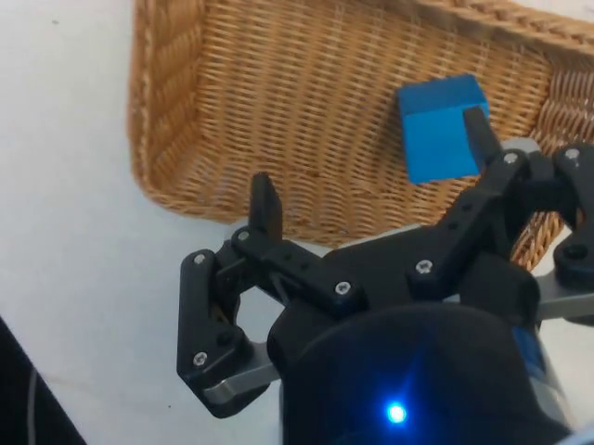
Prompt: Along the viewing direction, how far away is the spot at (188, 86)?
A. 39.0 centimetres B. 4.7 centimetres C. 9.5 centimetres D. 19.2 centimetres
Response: A.

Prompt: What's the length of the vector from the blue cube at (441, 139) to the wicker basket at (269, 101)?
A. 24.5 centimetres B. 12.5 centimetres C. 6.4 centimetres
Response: B.

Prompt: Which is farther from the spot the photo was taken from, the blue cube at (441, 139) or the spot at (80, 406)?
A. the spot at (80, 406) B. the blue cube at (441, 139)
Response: A.

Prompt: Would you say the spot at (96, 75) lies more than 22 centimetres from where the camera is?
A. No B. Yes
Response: B.

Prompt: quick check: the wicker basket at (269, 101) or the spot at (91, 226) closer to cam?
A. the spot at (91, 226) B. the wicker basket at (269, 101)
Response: B.

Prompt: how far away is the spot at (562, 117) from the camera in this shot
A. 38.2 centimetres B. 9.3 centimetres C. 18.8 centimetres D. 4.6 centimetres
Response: A.

